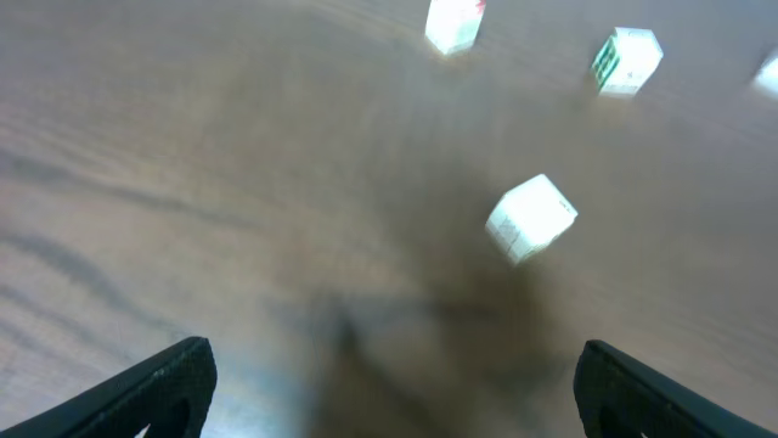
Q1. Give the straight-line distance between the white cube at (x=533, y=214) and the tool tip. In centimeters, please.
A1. My estimate: 15 centimeters.

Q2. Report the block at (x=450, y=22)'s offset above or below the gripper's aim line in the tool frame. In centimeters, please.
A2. The gripper should go 7 centimeters up.

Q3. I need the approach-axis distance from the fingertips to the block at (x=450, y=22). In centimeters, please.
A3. The block at (x=450, y=22) is 25 centimeters ahead.

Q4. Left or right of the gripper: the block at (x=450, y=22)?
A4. Right, that's it.

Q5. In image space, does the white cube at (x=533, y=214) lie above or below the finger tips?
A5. In the picture, the white cube at (x=533, y=214) is above the finger tips.

